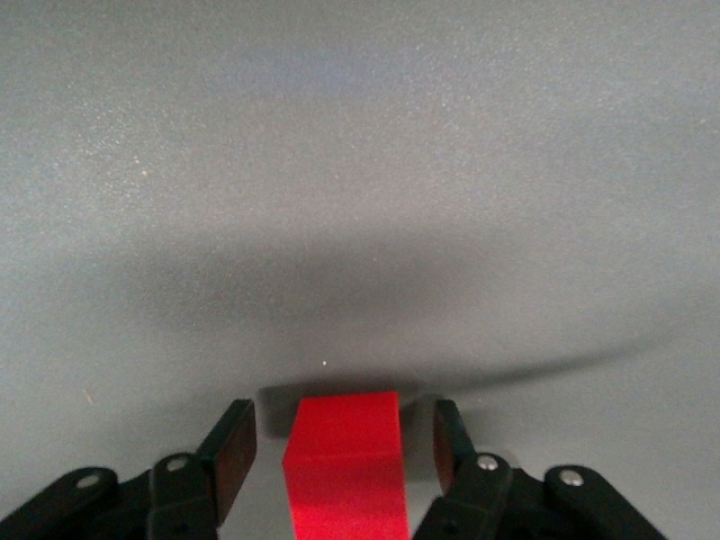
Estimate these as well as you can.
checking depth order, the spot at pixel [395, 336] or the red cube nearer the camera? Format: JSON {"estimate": "red cube"}
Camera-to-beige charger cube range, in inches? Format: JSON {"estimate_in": null}
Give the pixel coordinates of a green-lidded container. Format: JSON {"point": null}
